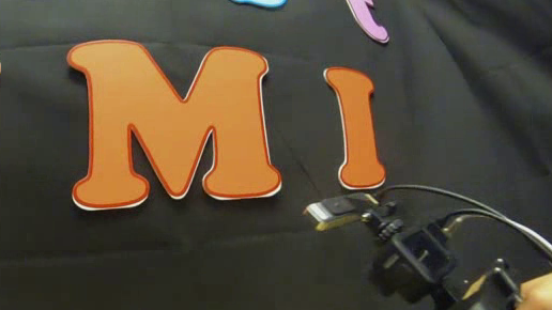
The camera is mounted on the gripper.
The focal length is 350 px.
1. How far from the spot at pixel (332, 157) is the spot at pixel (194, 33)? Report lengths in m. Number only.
0.397
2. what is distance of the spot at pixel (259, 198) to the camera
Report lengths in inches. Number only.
24.4
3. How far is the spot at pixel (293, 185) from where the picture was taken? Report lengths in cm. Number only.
67.0
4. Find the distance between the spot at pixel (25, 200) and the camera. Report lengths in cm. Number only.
39.9
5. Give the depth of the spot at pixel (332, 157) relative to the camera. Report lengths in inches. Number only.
29.1
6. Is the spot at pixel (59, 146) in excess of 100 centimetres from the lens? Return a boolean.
False
